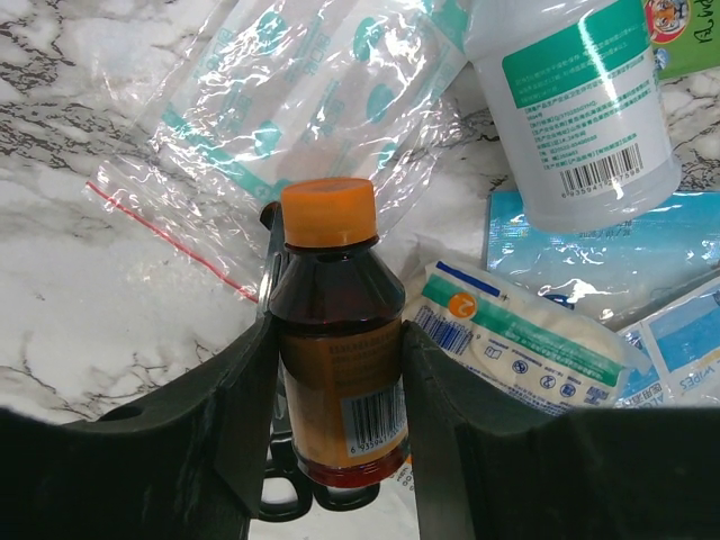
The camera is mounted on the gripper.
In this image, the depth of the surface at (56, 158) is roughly 5.7 in.
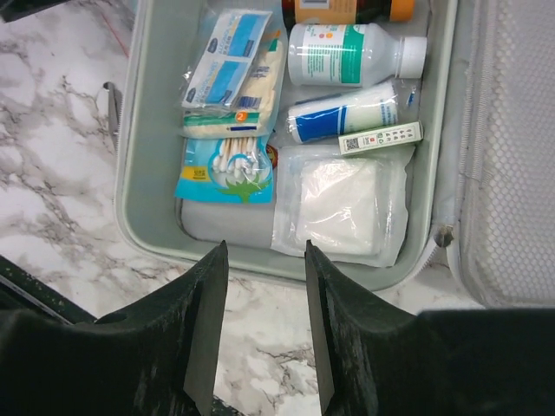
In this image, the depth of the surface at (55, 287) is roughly 14.6 in.
